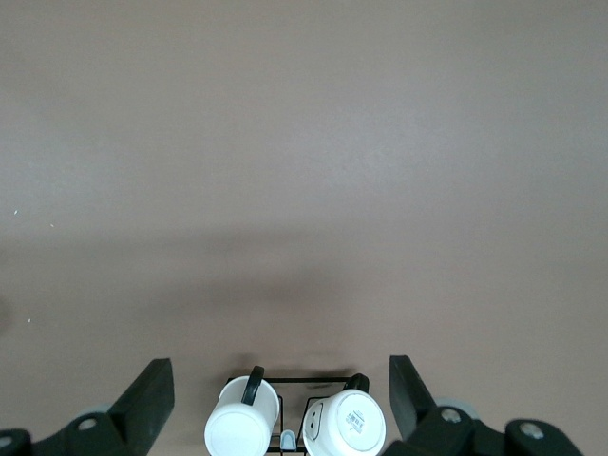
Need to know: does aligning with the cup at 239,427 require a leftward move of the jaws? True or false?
True
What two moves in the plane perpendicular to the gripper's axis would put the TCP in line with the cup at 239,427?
Left 0.072 m, down 0.230 m
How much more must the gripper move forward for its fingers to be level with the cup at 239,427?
Roughly 0.284 m
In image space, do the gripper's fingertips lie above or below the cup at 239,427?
Above
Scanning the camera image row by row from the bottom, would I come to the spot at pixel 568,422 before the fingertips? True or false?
True
